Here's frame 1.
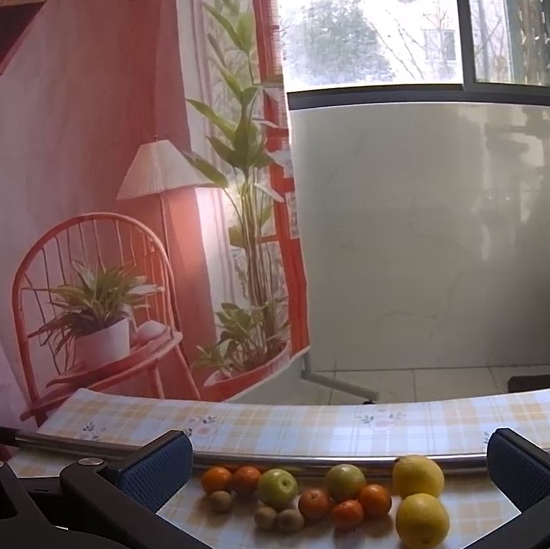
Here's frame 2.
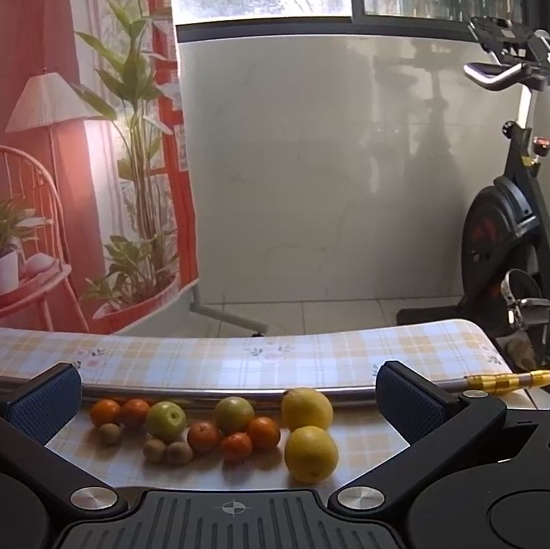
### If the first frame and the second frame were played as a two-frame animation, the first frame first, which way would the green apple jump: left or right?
left

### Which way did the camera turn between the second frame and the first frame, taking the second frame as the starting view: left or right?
left

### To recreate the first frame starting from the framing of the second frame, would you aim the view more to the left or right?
left

